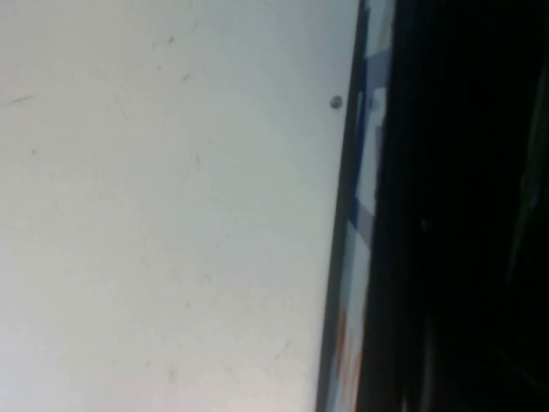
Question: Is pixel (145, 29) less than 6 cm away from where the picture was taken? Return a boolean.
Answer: False

